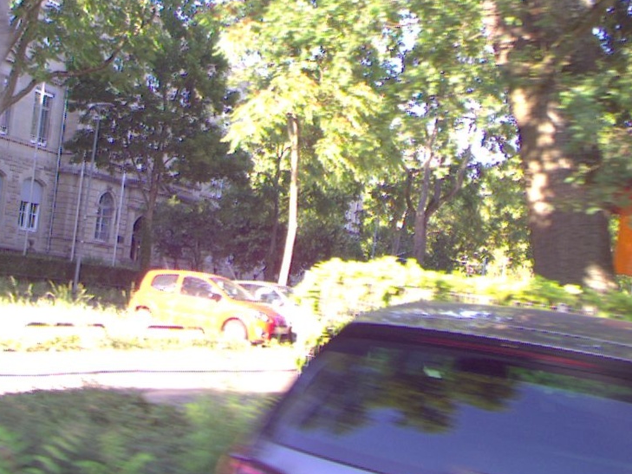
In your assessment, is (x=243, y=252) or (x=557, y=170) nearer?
(x=557, y=170)

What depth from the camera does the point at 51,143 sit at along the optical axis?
4850cm

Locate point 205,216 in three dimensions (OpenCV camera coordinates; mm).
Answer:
(-6090, -1041, 46055)

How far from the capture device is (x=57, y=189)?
4886cm

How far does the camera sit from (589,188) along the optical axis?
366 inches

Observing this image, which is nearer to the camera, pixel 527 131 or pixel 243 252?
pixel 527 131

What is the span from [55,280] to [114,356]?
24016 mm

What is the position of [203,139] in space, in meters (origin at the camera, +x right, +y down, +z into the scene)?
(-4.47, -3.59, 33.24)

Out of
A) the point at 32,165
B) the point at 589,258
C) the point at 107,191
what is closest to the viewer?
the point at 589,258

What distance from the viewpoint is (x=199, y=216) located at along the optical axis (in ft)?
150

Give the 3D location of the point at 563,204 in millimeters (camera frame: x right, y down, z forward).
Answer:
(2515, -314, 9185)

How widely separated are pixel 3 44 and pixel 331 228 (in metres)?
48.0

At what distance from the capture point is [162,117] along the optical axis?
3285 centimetres

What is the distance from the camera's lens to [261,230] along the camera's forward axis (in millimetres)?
53588

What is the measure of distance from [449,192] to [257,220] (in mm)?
12761

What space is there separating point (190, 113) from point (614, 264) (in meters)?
26.4

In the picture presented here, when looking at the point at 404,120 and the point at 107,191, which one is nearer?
the point at 404,120

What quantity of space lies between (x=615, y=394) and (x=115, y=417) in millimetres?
4223

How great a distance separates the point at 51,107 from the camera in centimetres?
4851

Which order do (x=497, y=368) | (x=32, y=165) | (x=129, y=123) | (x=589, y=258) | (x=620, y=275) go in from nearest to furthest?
(x=497, y=368) < (x=589, y=258) < (x=620, y=275) < (x=129, y=123) < (x=32, y=165)

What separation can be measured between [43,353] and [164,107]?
82.7ft

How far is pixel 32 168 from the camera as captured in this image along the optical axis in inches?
1854

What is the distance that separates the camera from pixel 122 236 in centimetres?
5228
